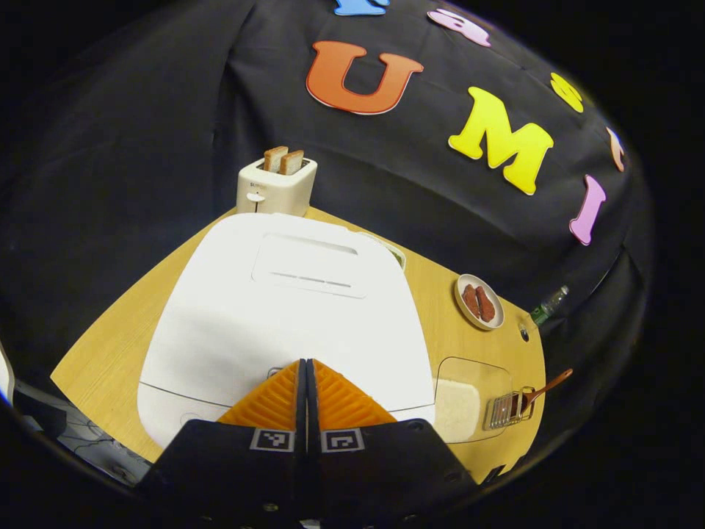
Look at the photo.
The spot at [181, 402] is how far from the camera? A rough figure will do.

90 millimeters.

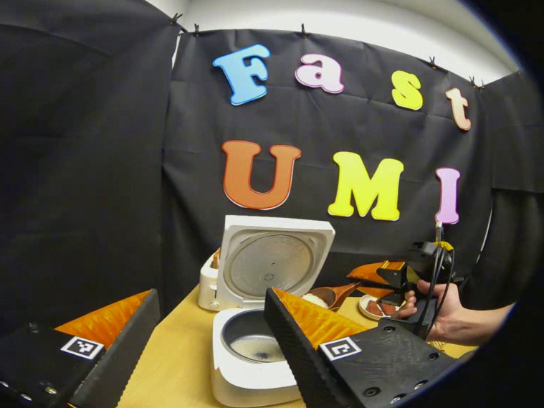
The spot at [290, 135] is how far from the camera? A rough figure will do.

888 millimeters.

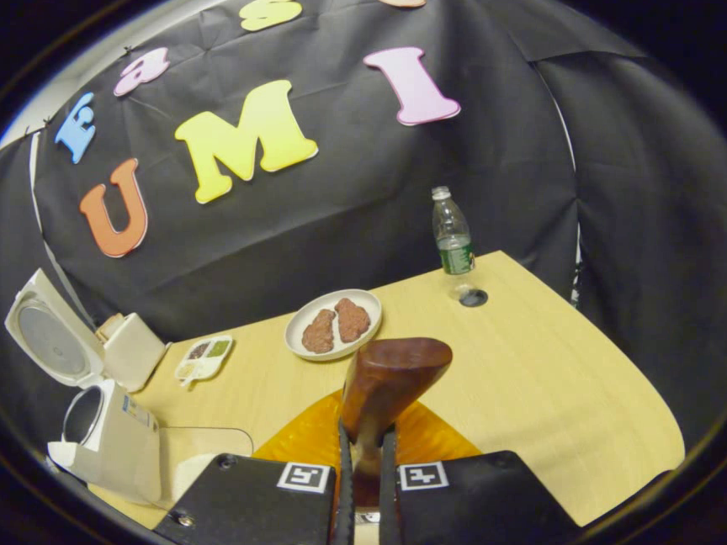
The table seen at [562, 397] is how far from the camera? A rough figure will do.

217 millimeters.

